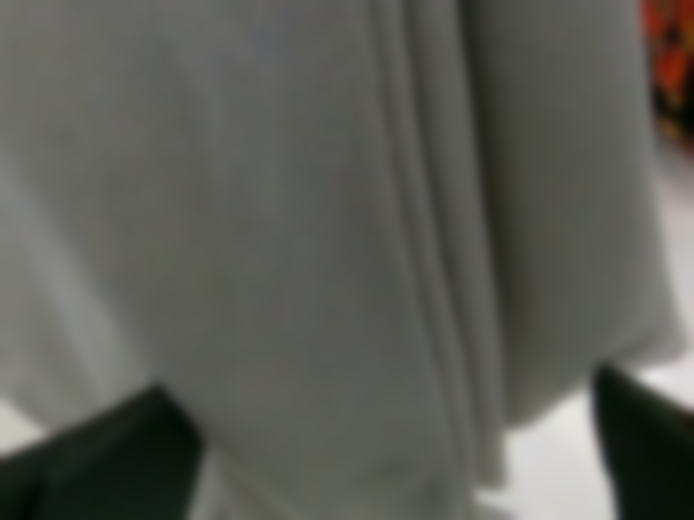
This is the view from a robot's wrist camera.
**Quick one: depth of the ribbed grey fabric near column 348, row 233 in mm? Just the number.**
99

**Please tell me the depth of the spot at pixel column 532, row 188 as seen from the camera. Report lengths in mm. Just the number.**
103

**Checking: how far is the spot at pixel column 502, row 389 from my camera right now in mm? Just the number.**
121

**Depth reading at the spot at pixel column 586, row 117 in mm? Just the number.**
96

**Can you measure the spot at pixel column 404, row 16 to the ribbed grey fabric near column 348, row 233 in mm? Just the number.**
31

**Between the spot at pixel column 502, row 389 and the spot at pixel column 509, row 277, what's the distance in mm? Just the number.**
22

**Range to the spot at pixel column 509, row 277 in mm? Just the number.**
114

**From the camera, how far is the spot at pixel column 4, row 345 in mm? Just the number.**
163

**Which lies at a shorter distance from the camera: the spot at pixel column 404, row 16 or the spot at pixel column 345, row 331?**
spot at pixel column 404, row 16

